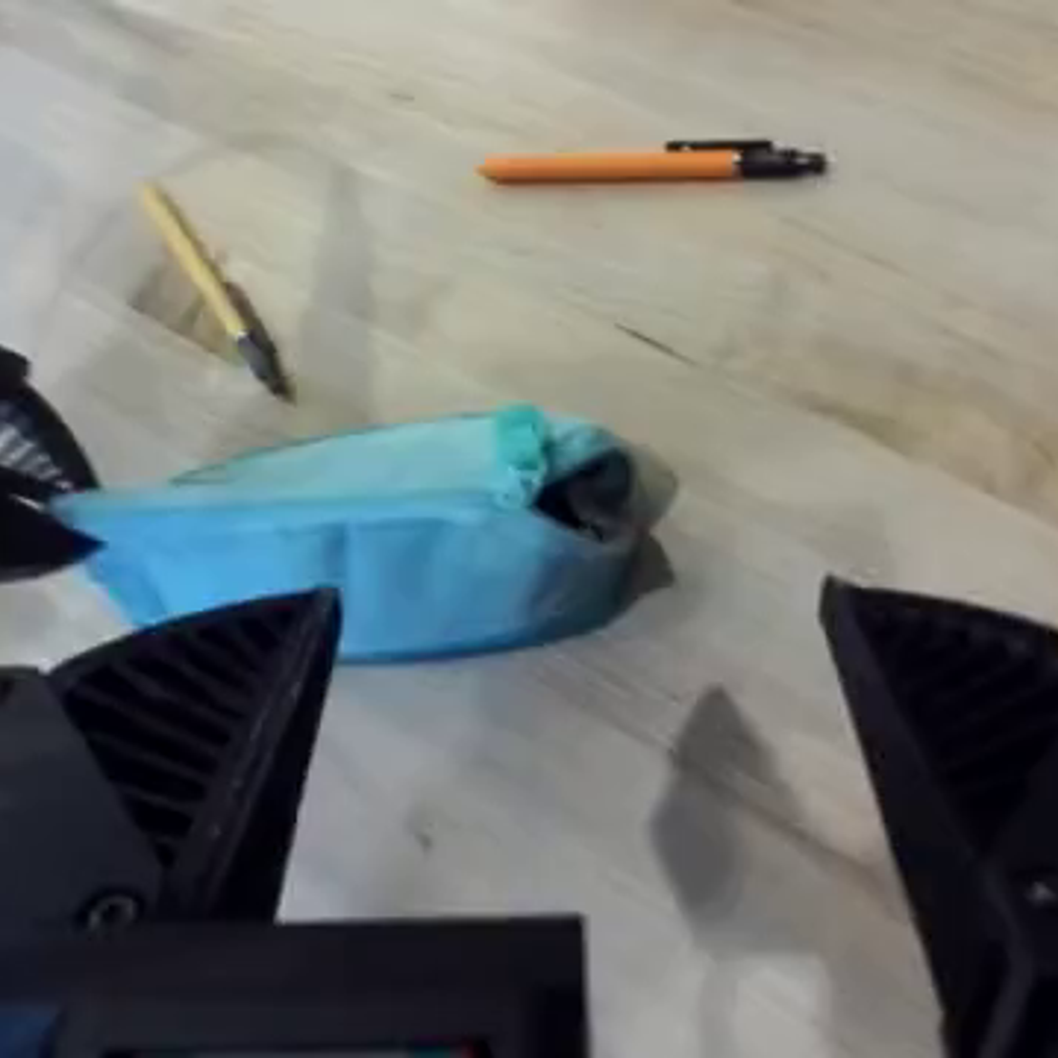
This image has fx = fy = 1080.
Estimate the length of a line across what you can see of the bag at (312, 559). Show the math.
Physical size ≈ 20.4 cm
Edge pixels: (109, 592), (632, 508)
Size in the image = √((632 − 109)² + (592 − 508)²) = 530 px
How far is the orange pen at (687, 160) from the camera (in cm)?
45.1
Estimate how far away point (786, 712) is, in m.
0.374
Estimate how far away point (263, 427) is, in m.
0.478
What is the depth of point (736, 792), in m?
0.375
